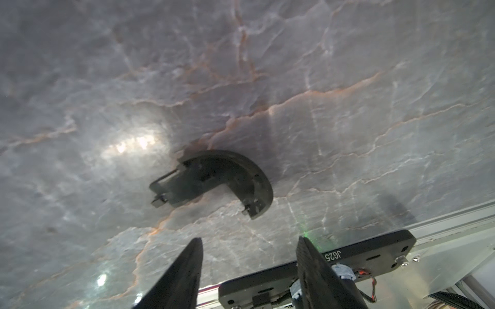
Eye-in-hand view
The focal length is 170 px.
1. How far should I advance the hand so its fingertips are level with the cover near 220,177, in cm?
1.1 centimeters
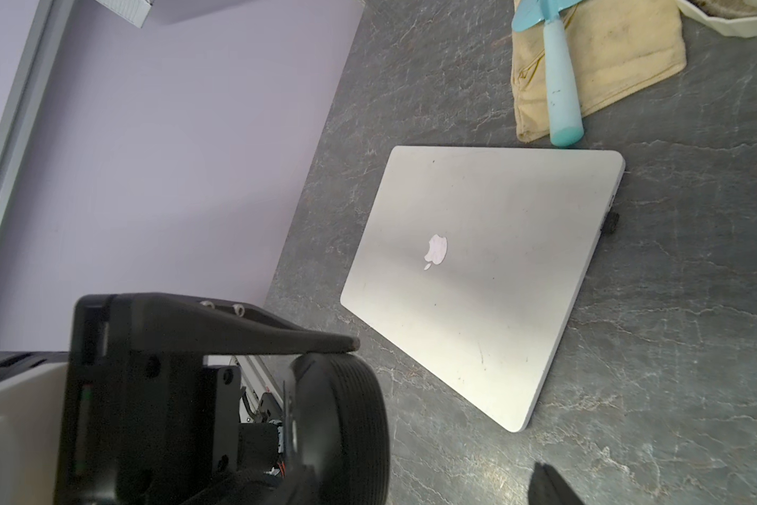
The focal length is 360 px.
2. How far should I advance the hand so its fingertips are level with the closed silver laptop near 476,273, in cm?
23.8 centimeters
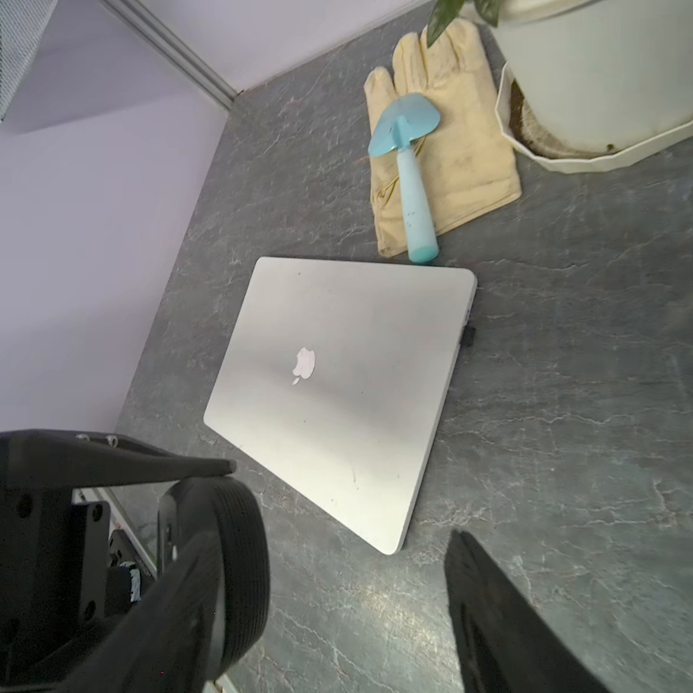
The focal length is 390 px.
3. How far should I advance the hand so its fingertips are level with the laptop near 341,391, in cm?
23.5 centimeters
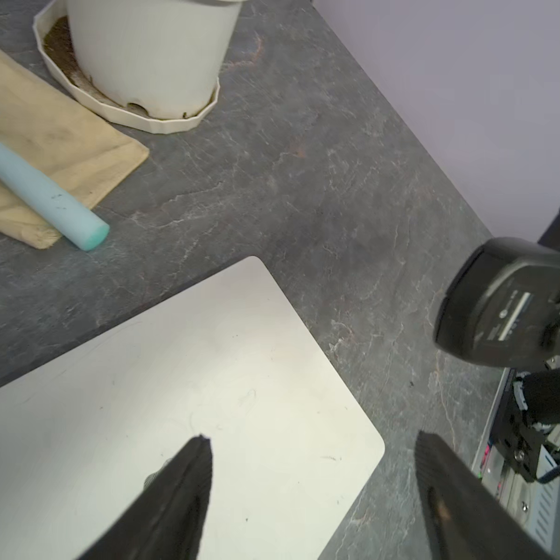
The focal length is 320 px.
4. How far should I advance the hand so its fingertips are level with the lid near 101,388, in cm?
9.0 centimeters
